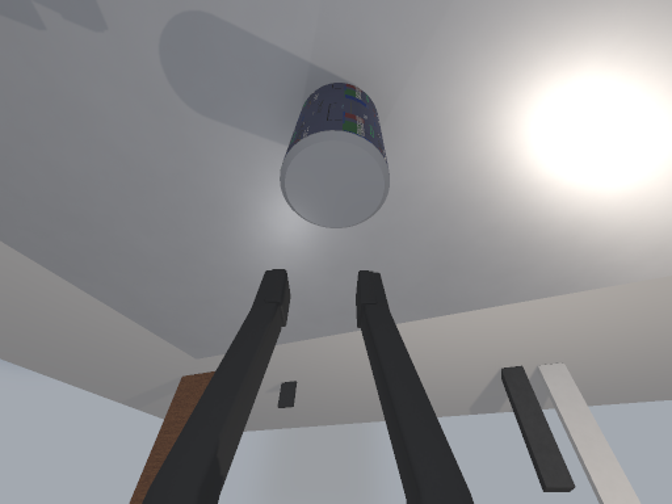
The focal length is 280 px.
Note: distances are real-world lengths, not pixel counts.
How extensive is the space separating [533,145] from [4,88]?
0.49m

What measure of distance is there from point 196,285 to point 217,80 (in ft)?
1.02

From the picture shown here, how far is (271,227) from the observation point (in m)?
0.36

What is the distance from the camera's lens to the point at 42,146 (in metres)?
0.29

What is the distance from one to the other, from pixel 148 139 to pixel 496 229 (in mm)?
398

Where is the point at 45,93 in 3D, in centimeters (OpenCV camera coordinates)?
(-26.3, -14.3, 25.5)

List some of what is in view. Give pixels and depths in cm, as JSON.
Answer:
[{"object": "can", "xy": [336, 159], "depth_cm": 17.2}]

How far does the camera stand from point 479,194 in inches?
12.31

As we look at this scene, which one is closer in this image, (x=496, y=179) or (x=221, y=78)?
(x=221, y=78)

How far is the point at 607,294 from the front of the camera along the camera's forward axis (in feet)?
6.27

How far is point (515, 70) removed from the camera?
0.753 ft

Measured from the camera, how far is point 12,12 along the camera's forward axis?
21.5cm

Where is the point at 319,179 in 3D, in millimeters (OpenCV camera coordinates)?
(-11, -47, 182)

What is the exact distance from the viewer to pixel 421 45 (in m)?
0.22

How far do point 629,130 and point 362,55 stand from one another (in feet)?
0.83

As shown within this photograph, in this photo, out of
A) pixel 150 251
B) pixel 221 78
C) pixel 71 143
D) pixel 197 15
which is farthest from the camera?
pixel 150 251

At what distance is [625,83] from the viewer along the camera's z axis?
233 mm

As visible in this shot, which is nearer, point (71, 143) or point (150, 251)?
point (71, 143)
